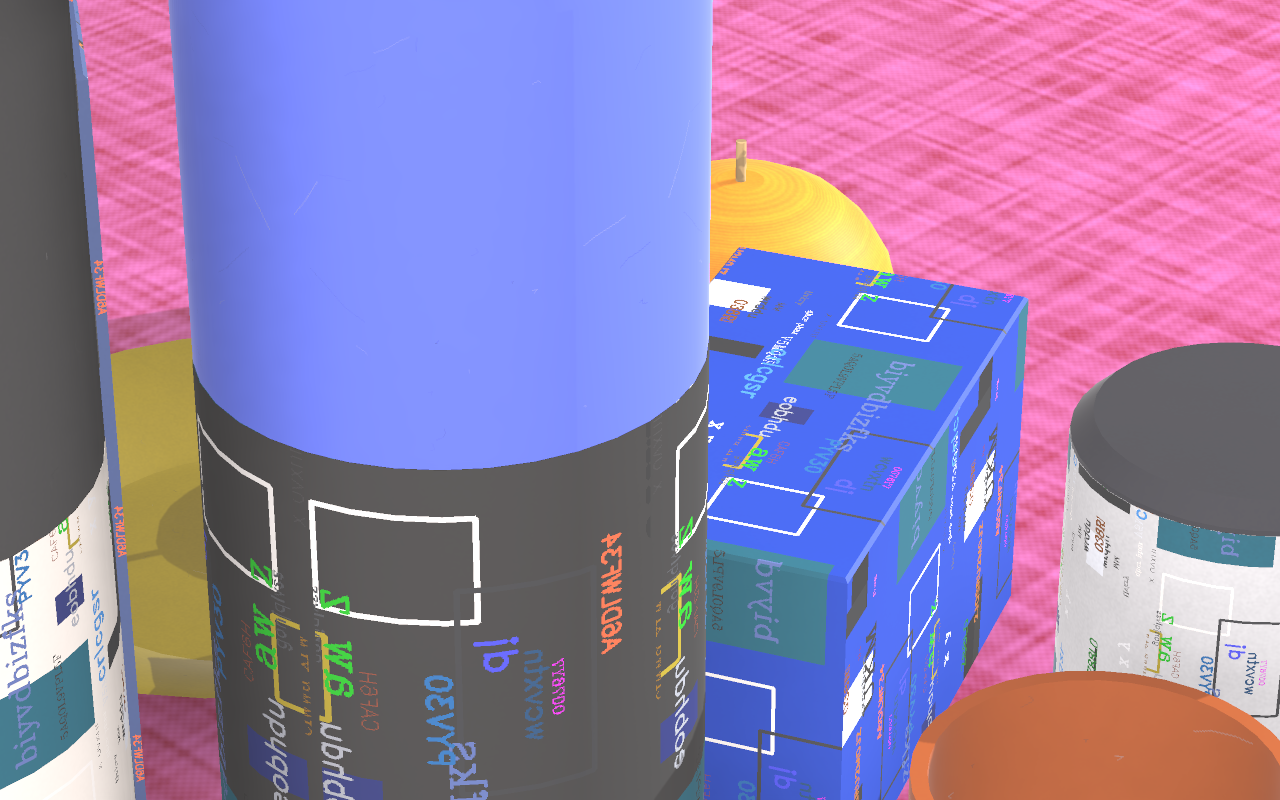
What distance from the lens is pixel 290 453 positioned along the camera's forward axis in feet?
1.942

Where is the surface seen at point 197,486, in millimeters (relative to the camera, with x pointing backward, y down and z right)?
(-874, 21, -106)

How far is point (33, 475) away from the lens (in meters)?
0.561

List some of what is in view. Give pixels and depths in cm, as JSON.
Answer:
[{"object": "box", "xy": [850, 517], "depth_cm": 71.9}]

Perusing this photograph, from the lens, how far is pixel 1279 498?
0.641 metres

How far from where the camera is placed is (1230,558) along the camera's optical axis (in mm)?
643

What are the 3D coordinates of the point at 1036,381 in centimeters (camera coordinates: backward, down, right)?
(-92.8, -0.5, 10.1)

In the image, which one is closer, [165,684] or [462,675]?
[462,675]

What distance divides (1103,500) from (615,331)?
116mm

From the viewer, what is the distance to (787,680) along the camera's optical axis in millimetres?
715

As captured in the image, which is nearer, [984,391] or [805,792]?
[805,792]

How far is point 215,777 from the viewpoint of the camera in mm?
777

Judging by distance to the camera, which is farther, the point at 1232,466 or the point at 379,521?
the point at 1232,466

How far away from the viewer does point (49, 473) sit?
1.852ft

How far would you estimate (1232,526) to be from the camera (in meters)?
0.640

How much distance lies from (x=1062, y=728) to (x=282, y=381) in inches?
6.26

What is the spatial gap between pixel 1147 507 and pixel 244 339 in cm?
16.7

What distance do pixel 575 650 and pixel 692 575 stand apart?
0.100ft
